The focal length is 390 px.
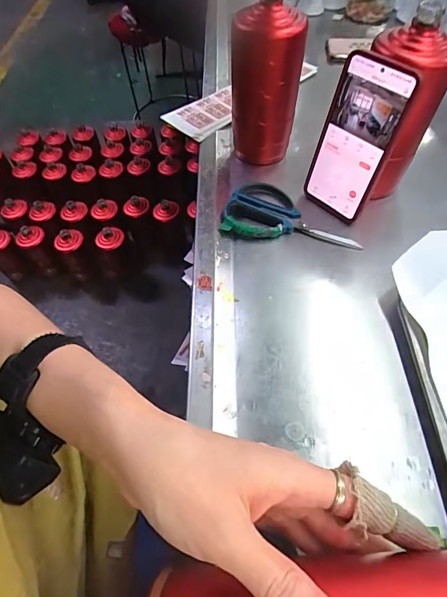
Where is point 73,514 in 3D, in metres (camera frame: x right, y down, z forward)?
(-0.136, 0.196, 0.355)

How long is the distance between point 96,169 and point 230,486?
1196mm

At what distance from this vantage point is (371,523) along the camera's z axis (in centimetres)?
20.0

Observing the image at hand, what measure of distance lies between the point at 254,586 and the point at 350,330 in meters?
0.260

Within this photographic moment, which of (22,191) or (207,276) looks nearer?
(207,276)

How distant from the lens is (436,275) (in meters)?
0.392

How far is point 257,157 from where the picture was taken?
53.1 cm

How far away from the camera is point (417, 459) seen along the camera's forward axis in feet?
1.057

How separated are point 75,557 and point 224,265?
0.997ft

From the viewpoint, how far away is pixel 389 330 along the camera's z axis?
379mm

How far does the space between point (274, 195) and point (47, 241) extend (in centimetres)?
86.9

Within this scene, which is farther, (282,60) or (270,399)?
(282,60)

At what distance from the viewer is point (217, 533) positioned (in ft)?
0.550

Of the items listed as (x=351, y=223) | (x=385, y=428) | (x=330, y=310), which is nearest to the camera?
(x=385, y=428)

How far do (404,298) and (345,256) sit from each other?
0.079m

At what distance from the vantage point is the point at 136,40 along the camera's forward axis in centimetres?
136.2

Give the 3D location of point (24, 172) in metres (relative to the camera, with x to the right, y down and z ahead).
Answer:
(-0.648, -0.411, 1.236)

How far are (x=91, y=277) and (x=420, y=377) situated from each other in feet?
3.127

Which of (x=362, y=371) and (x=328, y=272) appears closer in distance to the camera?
(x=362, y=371)

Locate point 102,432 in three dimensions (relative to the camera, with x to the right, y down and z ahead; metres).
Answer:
(-0.062, 0.069, 0.201)

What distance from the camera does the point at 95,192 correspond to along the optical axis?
1.214 meters

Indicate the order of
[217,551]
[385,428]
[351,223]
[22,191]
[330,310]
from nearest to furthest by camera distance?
[217,551] → [385,428] → [330,310] → [351,223] → [22,191]

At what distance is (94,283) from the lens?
3.634 feet
